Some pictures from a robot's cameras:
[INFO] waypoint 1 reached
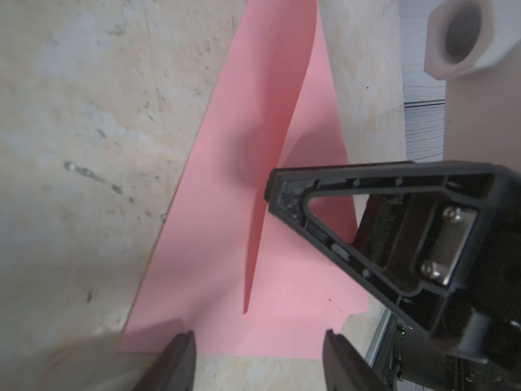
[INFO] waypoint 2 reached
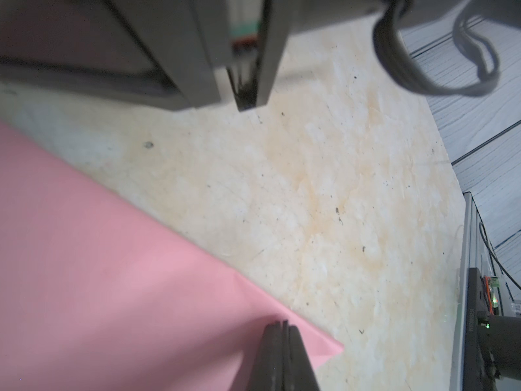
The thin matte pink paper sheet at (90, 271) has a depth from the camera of 6.5 centimeters.
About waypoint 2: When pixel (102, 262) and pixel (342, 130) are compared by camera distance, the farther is pixel (342, 130).
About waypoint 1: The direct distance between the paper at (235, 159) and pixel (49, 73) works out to 7.0 centimeters.
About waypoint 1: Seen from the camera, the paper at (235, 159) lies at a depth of 11.7 centimeters.
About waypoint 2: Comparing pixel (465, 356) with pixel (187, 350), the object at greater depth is pixel (465, 356).
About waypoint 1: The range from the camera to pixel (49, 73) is 6.4 centimeters.
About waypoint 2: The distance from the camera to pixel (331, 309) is 12.0 centimeters.
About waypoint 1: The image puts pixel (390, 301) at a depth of 9.6 centimeters.
